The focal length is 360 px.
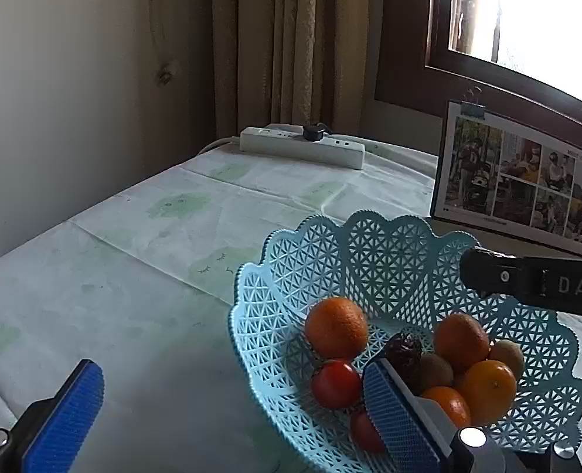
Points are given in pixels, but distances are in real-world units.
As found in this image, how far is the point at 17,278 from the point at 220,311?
6.98 inches

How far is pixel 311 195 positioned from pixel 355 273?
0.17 metres

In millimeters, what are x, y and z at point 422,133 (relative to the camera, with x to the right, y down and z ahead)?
(336, -259, 838)

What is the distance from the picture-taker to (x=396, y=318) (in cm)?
25.1

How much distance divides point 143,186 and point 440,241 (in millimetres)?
326

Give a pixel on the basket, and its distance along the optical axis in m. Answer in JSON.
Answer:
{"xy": [351, 258], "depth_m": 0.260}

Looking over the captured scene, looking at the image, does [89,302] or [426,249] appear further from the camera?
[426,249]

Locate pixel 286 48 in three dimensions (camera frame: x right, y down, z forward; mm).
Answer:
(5, -413, 718)

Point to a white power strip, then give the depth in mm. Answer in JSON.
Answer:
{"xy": [302, 146], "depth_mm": 517}

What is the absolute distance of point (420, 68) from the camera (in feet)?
2.52

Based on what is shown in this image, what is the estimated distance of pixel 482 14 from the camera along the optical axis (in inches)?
30.76

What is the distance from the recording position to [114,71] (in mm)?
600

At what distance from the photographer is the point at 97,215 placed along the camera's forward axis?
331 mm

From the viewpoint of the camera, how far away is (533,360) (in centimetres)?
18.6

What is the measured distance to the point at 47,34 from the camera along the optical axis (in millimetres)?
440

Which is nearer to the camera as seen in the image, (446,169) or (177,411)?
(177,411)

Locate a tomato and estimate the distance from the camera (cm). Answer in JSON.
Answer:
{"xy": [335, 383], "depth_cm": 17.1}

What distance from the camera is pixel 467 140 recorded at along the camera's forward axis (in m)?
0.39

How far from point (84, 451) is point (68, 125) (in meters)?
0.60
